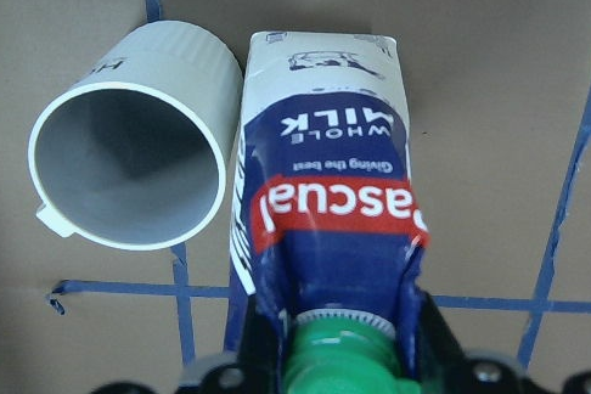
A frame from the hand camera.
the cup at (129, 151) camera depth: 31 cm
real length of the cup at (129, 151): 11 cm
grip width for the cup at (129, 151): 8 cm
